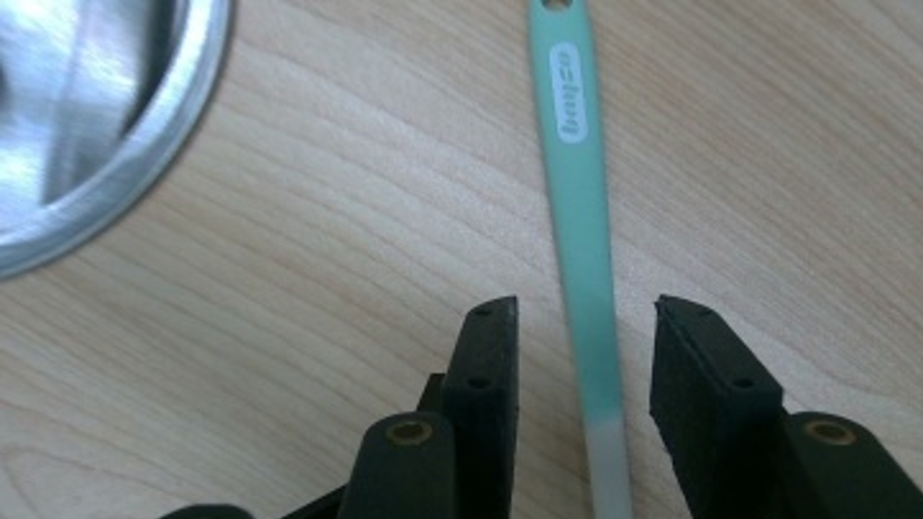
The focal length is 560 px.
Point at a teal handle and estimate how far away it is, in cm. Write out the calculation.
Location: (563, 42)
Edge pixels: (552, 212), (608, 207)
Apparent span = √((608 - 552)² + (212 - 207)²) = 56 px
Actual span ≈ 1.3 cm
Depth = focal length · actual span / apparent span = 560 · 1.3 / 56 = 13.0 cm
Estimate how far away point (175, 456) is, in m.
0.130
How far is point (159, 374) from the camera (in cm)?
13.1
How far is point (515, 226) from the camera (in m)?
0.134
